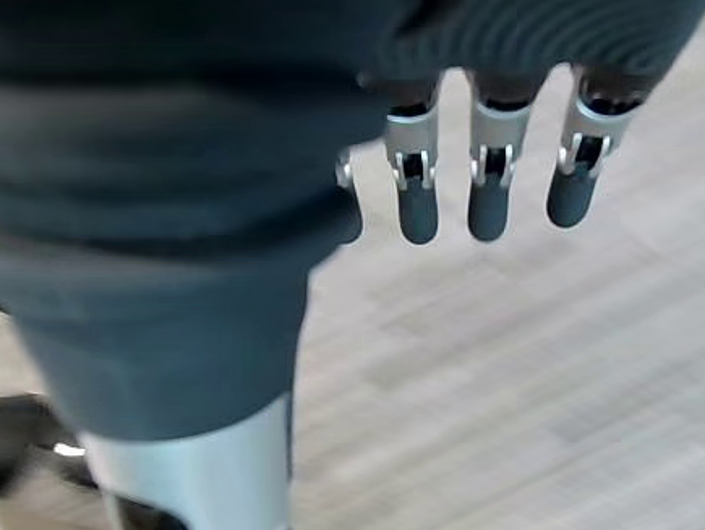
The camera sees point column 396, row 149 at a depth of 14.8 centimeters.
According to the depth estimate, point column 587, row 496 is 56.4 centimeters from the camera.
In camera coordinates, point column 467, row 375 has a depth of 70.7 centimeters.
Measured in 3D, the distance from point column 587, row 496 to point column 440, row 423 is 20.2 centimeters.
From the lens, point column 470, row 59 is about 6.4 centimeters away.
